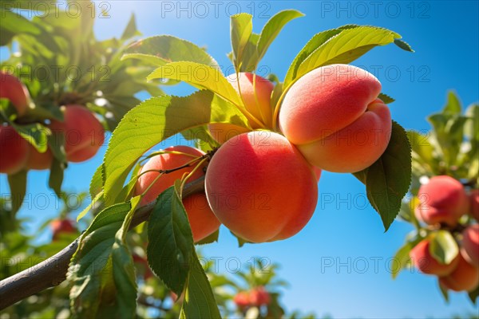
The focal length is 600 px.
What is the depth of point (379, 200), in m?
0.393
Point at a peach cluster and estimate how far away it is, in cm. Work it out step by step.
Position in the image: (285, 155)
Edges: (189, 213), (378, 88)
Size in the image = √((378 - 189)² + (213 - 88)²) = 227 px
Actual size ≈ 14.2 cm
Depth = focal length × actual size / size in the image = 600 × 14.2 / 227 = 37.5 cm
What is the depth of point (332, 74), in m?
0.380
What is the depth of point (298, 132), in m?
0.381
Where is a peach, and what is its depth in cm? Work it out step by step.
Position in the image: (261, 187)
Edges: (219, 148), (303, 226)
Size in the image = √((303 - 219)² + (226 - 148)²) = 115 px
Actual size ≈ 7.2 cm
Depth = focal length × actual size / size in the image = 600 × 7.2 / 115 = 37.6 cm
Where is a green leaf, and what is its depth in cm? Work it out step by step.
Position in the image: (158, 129)
Edges: (104, 163), (217, 97)
Size in the image = √((217 - 104)² + (163 - 97)²) = 131 px
Actual size ≈ 8.4 cm
Depth = focal length × actual size / size in the image = 600 × 8.4 / 131 = 38.5 cm
